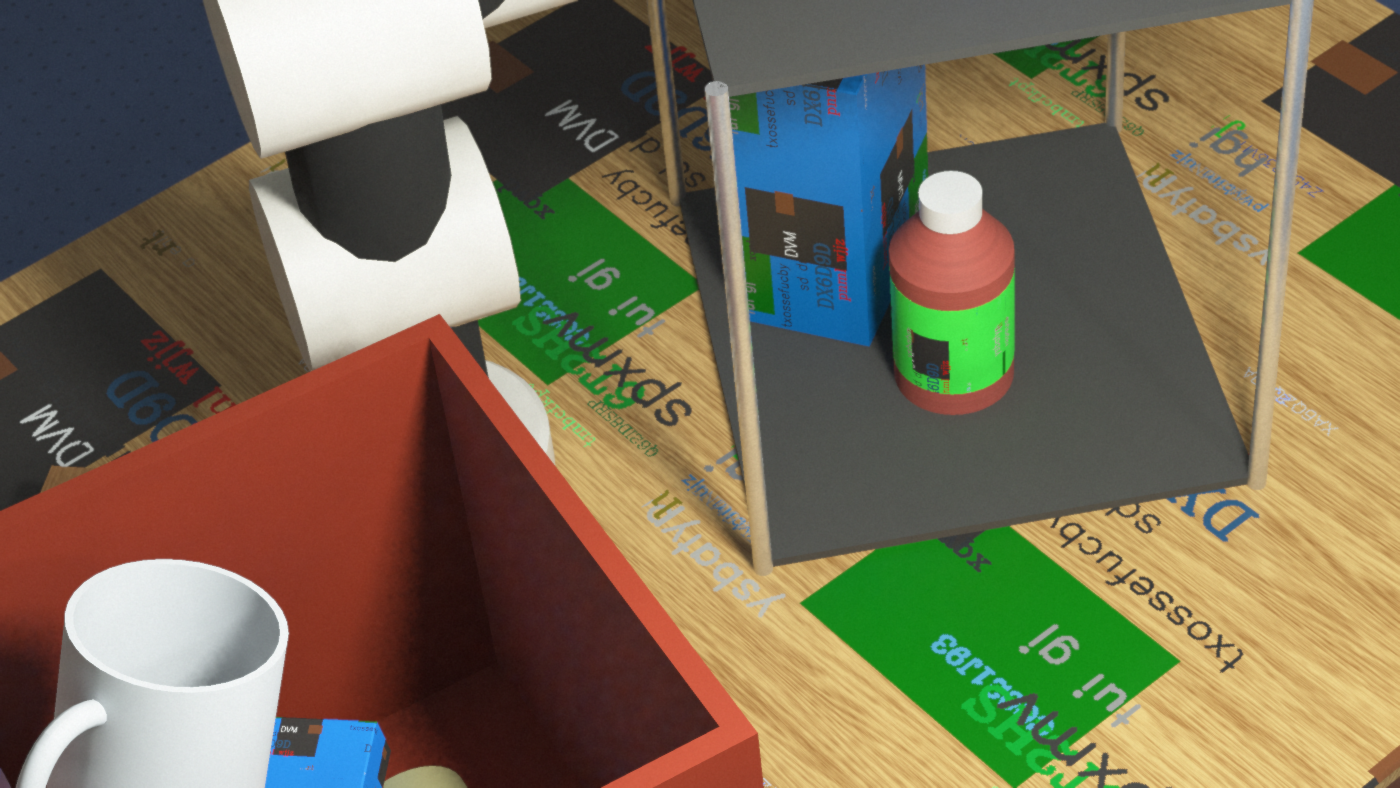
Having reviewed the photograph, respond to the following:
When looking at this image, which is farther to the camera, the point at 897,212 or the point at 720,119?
the point at 897,212

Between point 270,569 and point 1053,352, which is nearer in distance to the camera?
point 270,569

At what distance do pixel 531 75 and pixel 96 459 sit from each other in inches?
13.96

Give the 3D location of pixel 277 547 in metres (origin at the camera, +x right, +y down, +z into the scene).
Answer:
(-0.180, 0.065, 1.199)

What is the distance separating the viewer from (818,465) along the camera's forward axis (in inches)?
54.77

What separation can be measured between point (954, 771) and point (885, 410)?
22.0 centimetres

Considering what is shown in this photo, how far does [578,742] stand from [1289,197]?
392 millimetres

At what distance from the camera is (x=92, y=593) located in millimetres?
1047

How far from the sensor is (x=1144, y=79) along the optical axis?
1580 mm

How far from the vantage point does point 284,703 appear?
1.264 metres

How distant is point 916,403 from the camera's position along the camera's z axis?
1413mm

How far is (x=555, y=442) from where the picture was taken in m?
1.423

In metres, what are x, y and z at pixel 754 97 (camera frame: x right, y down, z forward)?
(0.026, -0.142, 1.348)

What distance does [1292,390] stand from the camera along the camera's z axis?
1.408m

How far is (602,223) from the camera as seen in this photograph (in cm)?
153.3

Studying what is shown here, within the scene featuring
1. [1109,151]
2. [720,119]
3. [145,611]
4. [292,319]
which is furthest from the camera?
[1109,151]

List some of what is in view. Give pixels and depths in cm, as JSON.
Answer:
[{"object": "bottle", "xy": [952, 300], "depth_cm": 135.0}]

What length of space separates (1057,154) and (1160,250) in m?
0.093
